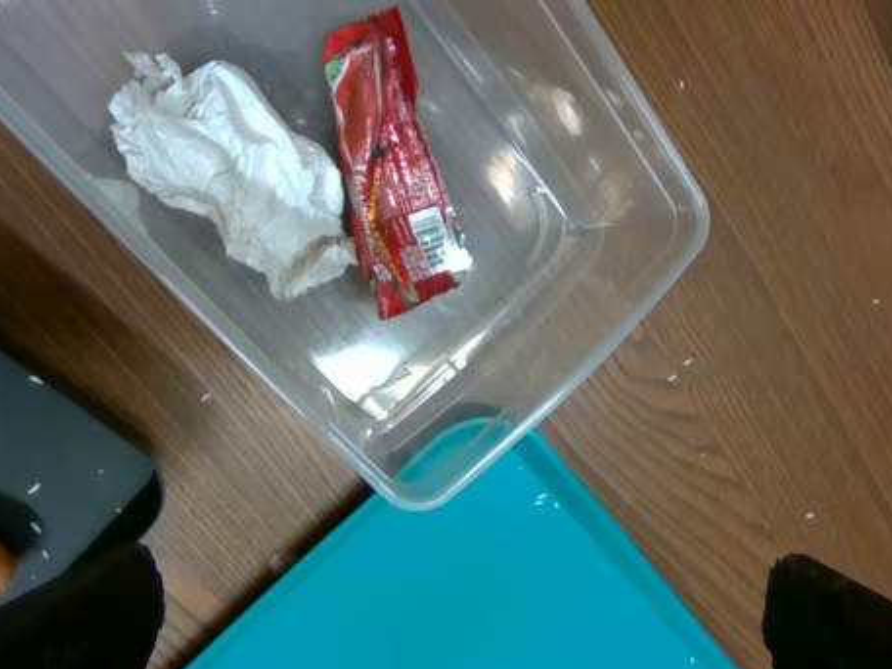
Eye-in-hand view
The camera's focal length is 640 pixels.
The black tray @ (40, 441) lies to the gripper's left.
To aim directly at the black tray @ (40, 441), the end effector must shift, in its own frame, down.
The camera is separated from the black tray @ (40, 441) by 30 cm.
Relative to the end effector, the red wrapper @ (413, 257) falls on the left.
